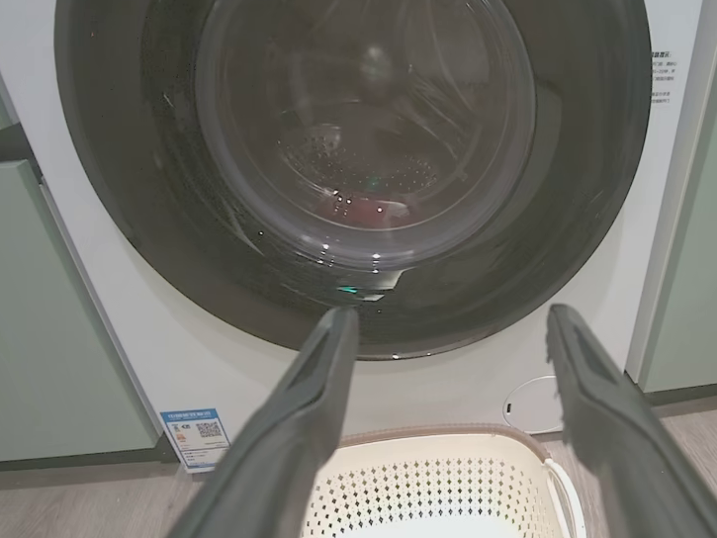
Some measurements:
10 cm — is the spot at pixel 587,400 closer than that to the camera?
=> yes
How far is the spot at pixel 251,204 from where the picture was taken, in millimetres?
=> It's 515 mm away.
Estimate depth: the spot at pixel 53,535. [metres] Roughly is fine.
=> Estimated at 0.73 m.
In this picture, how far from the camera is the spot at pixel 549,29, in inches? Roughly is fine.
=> 15 in from the camera.
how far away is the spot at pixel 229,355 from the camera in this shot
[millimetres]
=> Looks like 602 mm.
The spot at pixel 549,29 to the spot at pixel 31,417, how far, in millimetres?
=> approx 732 mm
